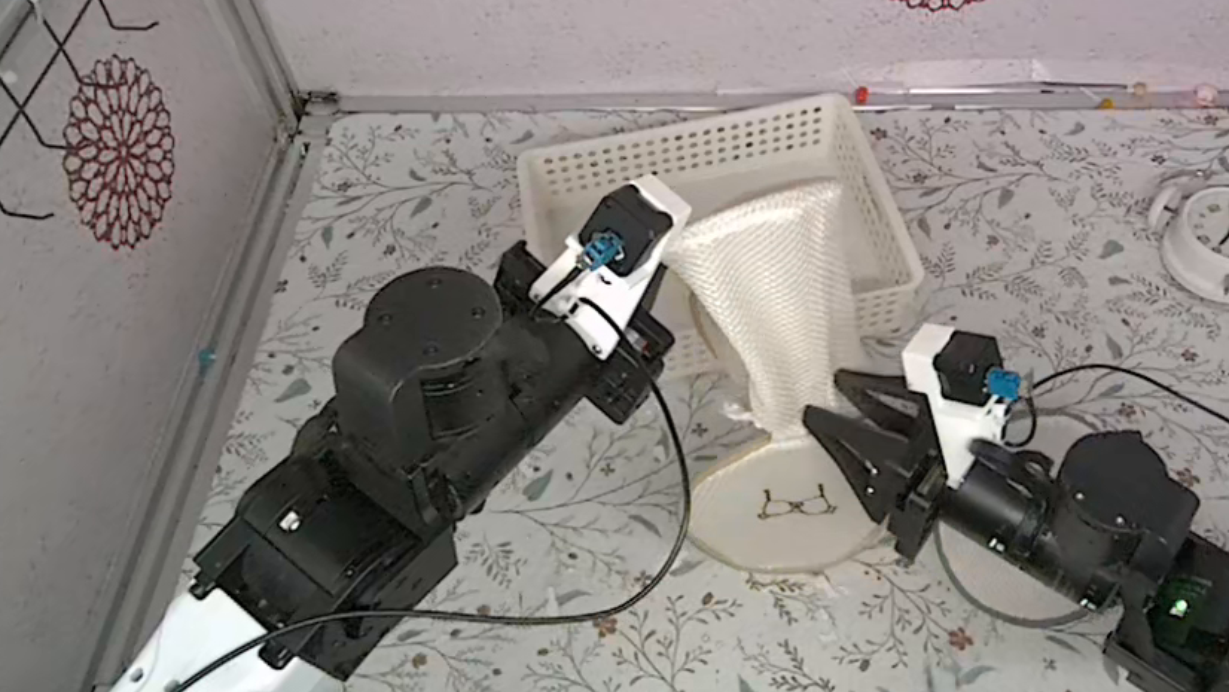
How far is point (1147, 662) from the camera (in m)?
0.590
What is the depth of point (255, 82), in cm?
122.3
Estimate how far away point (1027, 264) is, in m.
1.103
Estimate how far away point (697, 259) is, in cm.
59.6
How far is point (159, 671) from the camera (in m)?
0.441
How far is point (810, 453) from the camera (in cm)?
70.4
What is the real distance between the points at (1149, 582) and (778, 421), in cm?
23.3
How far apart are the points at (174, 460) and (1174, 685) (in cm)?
86.5
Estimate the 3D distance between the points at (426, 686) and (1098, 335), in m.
0.654
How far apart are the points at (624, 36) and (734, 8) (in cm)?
12.5
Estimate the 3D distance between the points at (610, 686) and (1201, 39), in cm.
91.2
